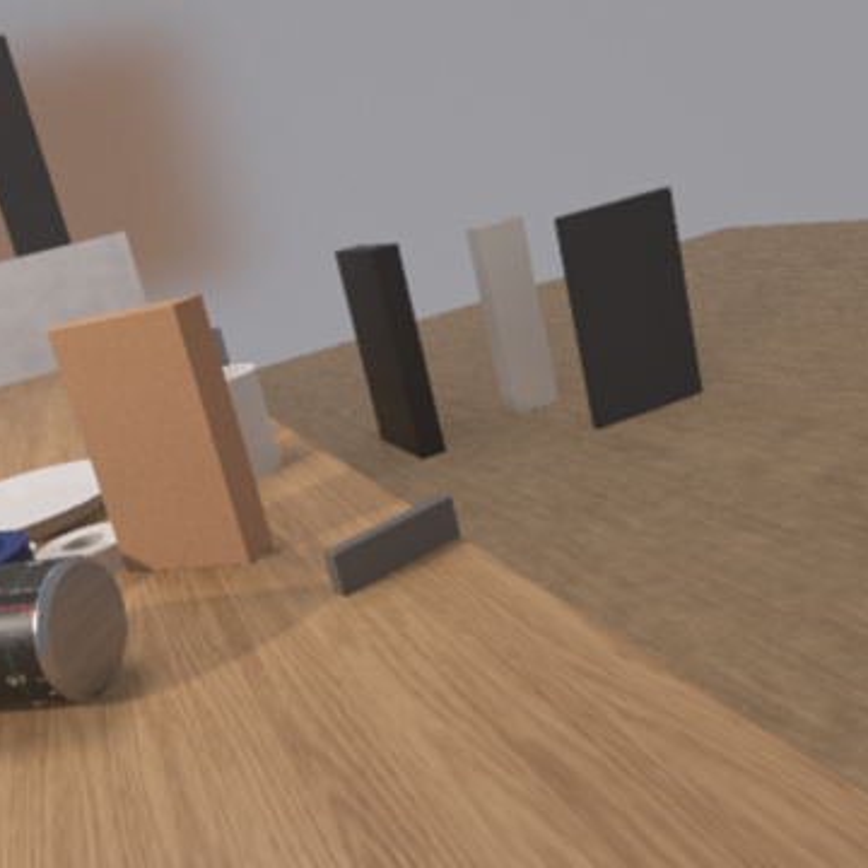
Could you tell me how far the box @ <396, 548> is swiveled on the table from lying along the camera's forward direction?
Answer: 54°
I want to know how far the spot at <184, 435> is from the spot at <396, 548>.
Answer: 15.9 centimetres
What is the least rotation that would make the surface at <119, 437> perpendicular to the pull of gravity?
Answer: 90°
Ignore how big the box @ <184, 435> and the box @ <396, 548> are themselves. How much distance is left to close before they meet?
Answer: 9.7 centimetres
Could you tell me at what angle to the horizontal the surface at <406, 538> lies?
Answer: 90°
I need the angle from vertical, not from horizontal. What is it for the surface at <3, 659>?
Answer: 7°
